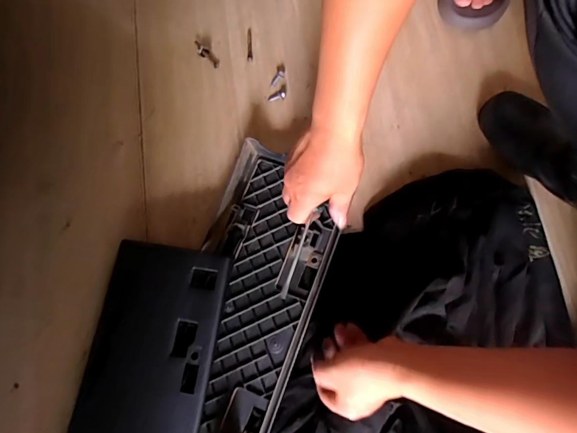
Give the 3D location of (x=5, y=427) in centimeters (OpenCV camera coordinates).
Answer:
(-33.6, 25.1, 49.6)

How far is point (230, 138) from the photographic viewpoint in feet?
1.888

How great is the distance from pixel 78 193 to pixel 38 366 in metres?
0.227

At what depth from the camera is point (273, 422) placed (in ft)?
1.528

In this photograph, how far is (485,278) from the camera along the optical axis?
0.489 m

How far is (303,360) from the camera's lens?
1.590 feet

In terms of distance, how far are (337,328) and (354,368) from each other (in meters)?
0.082

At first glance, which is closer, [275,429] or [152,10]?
[275,429]

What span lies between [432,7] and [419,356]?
1.660 ft

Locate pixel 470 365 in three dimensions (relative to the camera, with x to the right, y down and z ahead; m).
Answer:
(0.165, 0.134, 0.348)

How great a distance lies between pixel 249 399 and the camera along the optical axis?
471 millimetres

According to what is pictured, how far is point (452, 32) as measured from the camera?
57.8cm

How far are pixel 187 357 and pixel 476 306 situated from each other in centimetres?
35.9

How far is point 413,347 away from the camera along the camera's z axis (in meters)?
0.393

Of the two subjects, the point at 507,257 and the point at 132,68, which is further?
the point at 132,68

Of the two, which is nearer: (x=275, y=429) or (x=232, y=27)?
(x=275, y=429)

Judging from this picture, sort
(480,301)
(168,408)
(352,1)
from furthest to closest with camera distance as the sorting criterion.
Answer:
(480,301)
(168,408)
(352,1)

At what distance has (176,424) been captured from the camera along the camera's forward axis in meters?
0.436

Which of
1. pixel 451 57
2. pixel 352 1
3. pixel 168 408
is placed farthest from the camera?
pixel 451 57

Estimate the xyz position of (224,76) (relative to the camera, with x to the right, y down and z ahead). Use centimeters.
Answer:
(-9.8, -21.5, 59.2)

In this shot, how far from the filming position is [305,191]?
0.396m

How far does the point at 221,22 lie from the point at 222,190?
0.912 ft

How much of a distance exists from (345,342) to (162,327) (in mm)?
216
